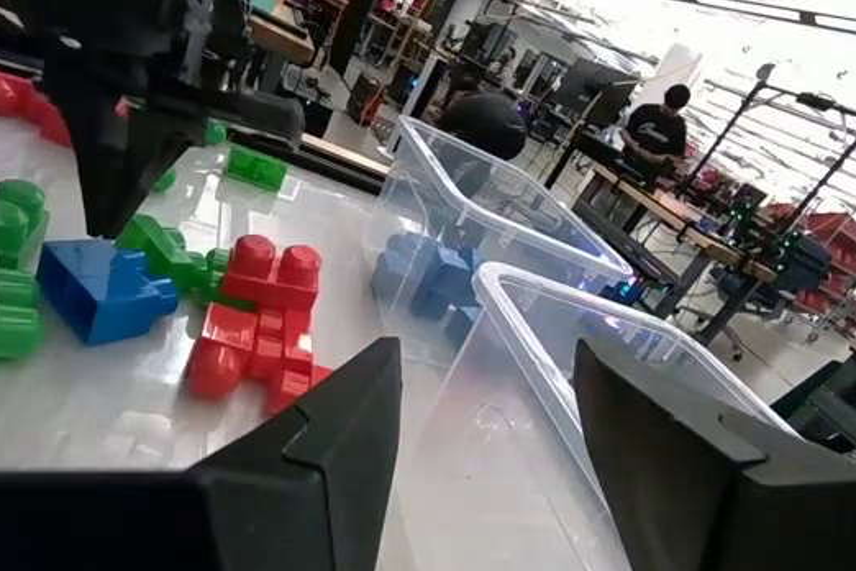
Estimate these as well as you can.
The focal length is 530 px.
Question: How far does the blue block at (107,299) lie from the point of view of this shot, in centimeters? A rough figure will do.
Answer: 30

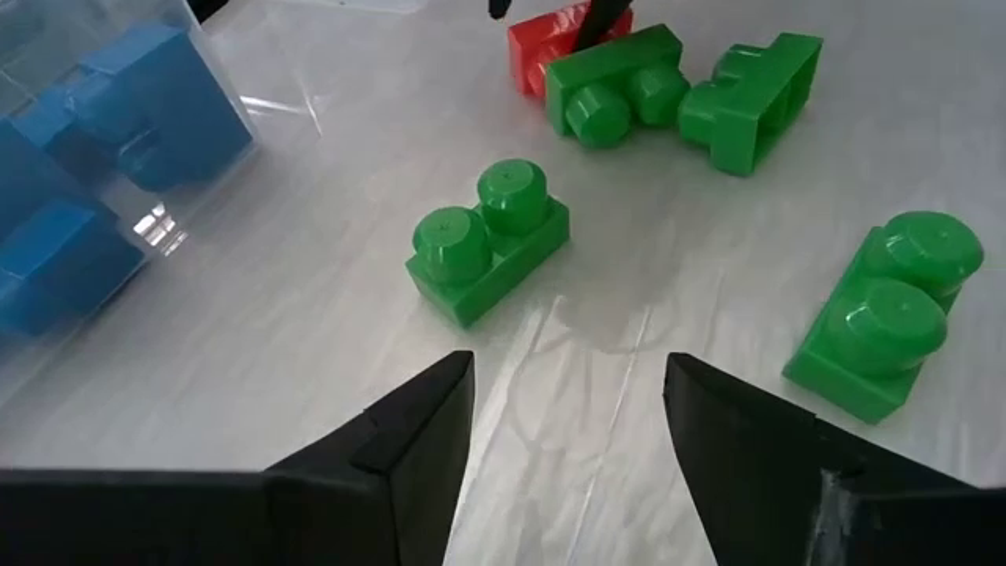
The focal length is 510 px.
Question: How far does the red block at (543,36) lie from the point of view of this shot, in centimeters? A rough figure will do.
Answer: 25

